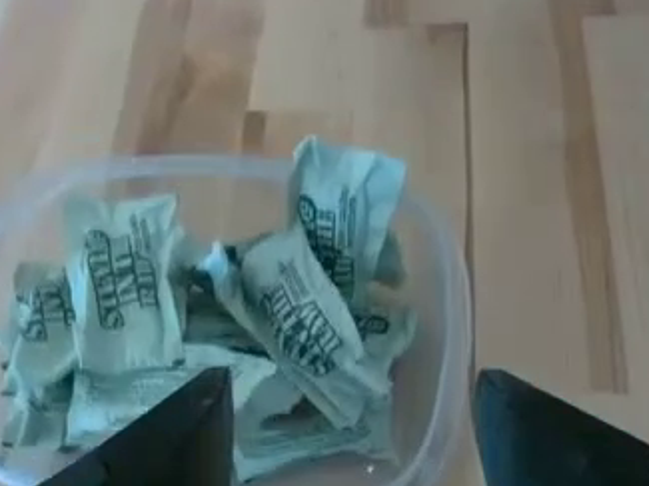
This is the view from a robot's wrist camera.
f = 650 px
breadth of the pale green sachet at column 124, row 235 = 0.027 metres
the pale green sachet at column 124, row 235 depth from viewpoint = 0.180 metres
